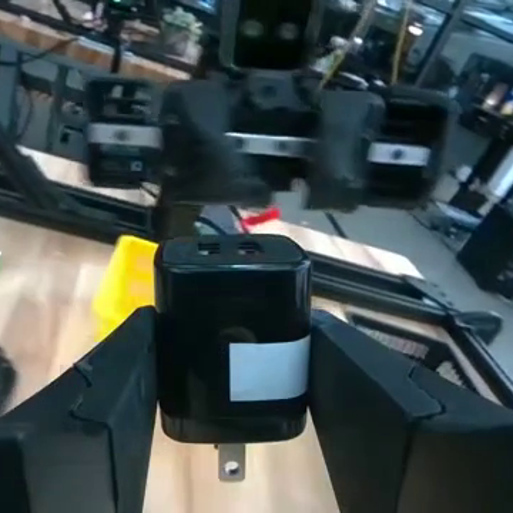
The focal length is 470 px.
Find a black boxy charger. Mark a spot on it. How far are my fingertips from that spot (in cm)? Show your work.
Where the fingertips would meet: at (239, 333), depth: about 10.9 cm
Black boxy charger: at (232, 278), depth: about 9.0 cm
Ahead = object depth - fingertip depth = 9.0 - 10.9 = -1.9 cm
Right of the fingertips: about -0.3 cm
Down from the fingertips: about -1.4 cm
Distance = sqrt(ahead^2 + right^2 + down^2) = sqrt((-1.9)^2 + (-0.3)^2 + (-1.4)^2) = 2.4 cm
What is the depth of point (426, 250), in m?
3.32
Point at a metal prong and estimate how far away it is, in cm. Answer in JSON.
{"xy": [232, 469], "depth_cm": 10.9}
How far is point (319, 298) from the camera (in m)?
0.54
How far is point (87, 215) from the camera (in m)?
0.48
